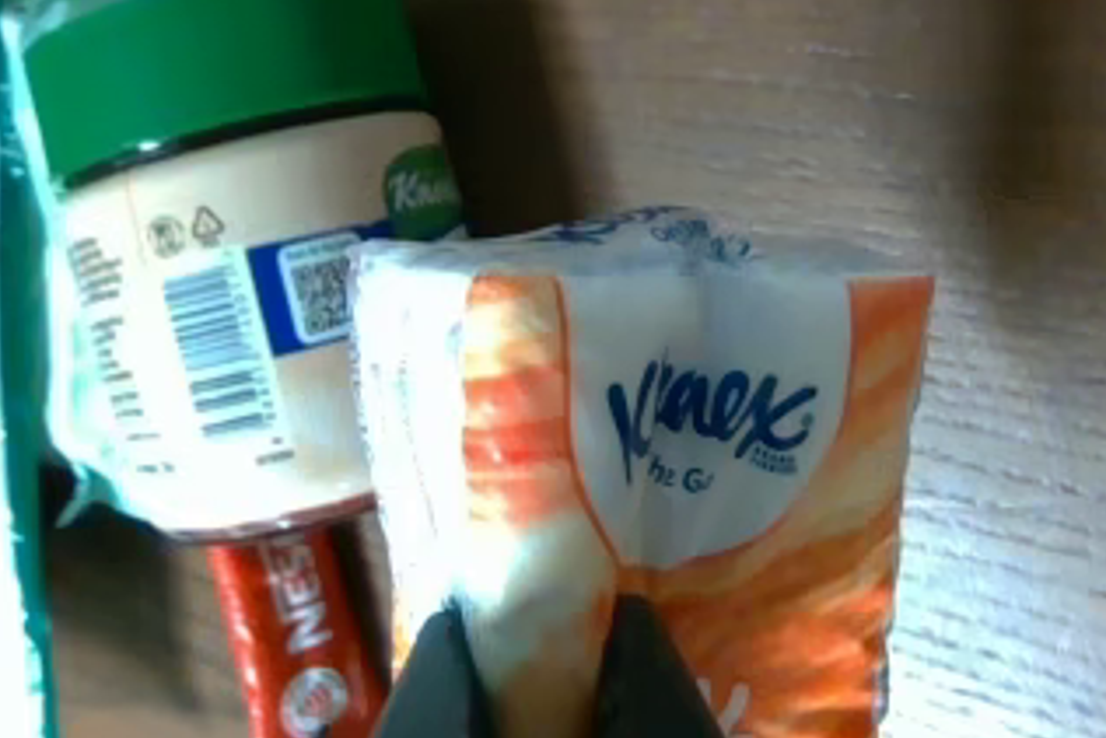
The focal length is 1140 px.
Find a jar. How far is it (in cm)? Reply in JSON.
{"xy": [236, 127], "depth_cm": 16.6}
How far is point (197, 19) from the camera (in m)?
0.167
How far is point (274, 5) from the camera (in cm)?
17.1
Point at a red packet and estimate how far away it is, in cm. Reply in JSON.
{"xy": [292, 624], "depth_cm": 23.1}
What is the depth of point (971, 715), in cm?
18.6
